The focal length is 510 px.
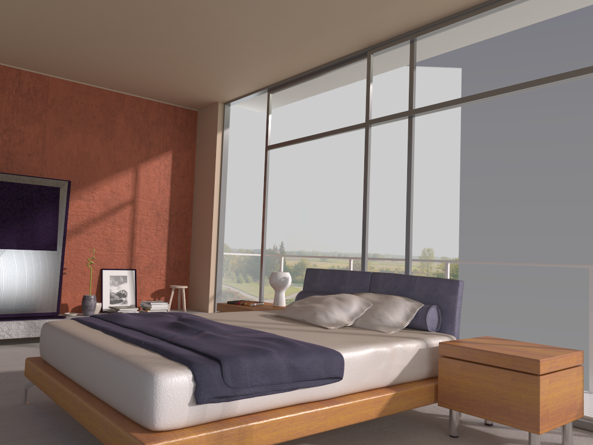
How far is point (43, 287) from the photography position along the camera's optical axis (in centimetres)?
570

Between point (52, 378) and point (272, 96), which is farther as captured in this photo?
point (272, 96)

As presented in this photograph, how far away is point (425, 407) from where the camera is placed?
374cm

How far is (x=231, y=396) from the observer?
91.0 inches

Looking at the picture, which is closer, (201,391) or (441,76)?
(201,391)

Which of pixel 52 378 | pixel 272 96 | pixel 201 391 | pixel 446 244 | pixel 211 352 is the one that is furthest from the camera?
pixel 446 244

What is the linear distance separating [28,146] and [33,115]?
38 centimetres

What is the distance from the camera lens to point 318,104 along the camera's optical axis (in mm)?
24345

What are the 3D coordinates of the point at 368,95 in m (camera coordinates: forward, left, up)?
(5.06, -0.71, 1.25)

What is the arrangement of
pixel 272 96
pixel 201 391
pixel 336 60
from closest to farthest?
pixel 201 391 → pixel 336 60 → pixel 272 96

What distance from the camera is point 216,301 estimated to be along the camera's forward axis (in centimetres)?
695

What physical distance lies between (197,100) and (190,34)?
2155 mm

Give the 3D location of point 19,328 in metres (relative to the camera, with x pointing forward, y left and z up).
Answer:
(5.44, 2.93, -1.12)

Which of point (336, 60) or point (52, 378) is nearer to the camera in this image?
point (52, 378)

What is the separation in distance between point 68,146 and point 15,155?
0.61 m

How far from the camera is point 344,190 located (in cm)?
2407

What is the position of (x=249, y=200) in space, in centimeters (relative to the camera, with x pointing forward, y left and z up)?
(2402, 218, 102)

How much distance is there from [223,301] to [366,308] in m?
20.5

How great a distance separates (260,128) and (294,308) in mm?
20957

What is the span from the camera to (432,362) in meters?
3.28

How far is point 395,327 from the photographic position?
11.7ft

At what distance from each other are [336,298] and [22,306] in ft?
12.0

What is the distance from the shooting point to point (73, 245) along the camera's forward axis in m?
6.36
